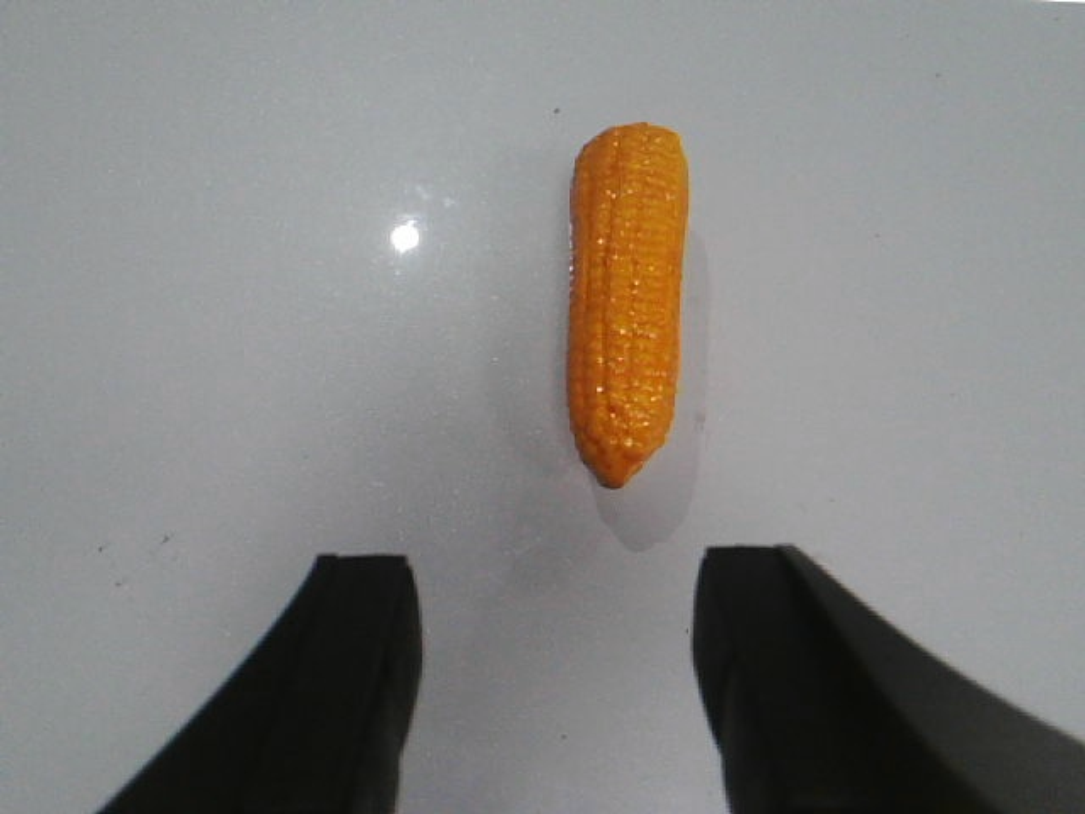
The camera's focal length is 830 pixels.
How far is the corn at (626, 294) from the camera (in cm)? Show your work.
True size ≈ 13.1 cm
Opposite edges: (621, 486), (631, 125)
Size in the image = √((631 − 621)² + (486 − 125)²) = 361 px
Depth = focal length × true size / size in the image = 830 × 13.1 / 361 = 30.1 cm
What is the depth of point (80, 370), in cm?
32.6
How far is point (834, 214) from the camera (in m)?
0.338
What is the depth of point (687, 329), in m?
0.323
